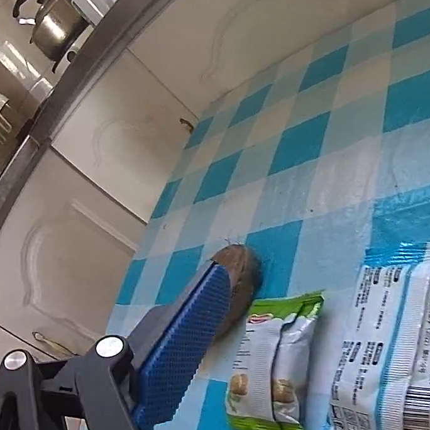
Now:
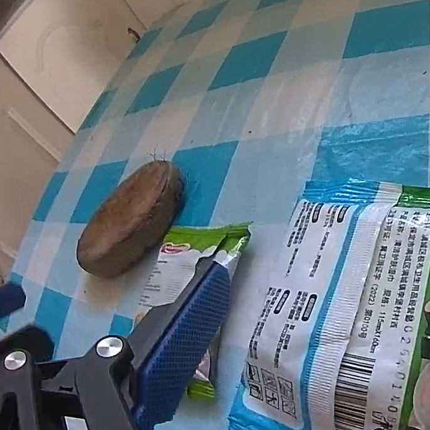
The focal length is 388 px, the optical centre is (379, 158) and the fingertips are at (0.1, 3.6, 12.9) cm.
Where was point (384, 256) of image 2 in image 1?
out of view
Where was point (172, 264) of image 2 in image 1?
[259, 332]
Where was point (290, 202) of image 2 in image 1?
[354, 269]
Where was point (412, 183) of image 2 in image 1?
out of view
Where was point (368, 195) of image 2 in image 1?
[418, 255]
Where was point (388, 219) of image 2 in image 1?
out of view
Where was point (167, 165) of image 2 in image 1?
[242, 247]
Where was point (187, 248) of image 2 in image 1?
[271, 317]
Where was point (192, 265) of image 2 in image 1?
[275, 330]
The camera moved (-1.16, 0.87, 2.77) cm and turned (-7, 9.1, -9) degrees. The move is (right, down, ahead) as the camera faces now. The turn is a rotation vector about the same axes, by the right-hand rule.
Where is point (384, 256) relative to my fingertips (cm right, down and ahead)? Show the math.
In image 1: out of view, so can't triangulate
Estimated depth ≈ 12.8 cm
Right of the camera = (x − centre x) × depth ÷ focal length = (384 − 379) × 12.8 ÷ 388 = 0.2 cm
Down from the camera = (y − centre y) × depth ÷ focal length = (256 − 158) × 12.8 ÷ 388 = 3.2 cm
Offset = (right, down, depth) − fingertips = (0.2, 3.2, 12.8) − (0.1, 3.6, 12.9) = (0.1, -0.4, -0.1) cm
Between the fingers? yes
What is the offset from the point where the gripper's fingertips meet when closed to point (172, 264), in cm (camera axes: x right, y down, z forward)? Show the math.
In image 1: (259, 332)
Lens distortion: too large to triangulate
Estimated depth ≈ 14.3 cm
Right of the camera ≈ -8.7 cm
Down from the camera ≈ 4.5 cm
Offset = (right, down, depth) − fingertips = (-8.7, 4.5, 14.3) − (0.1, 3.6, 12.9) = (-8.8, 0.9, 1.4) cm
Between the fingers? no
